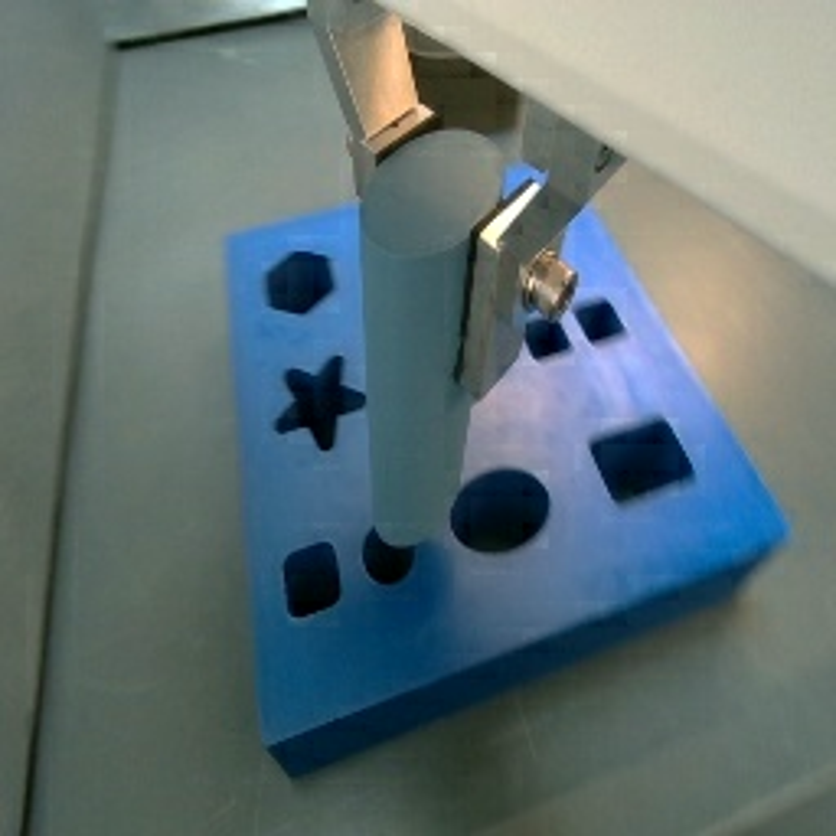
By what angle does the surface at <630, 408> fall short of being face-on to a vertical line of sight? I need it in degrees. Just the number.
0
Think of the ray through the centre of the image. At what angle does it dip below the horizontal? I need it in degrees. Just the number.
52
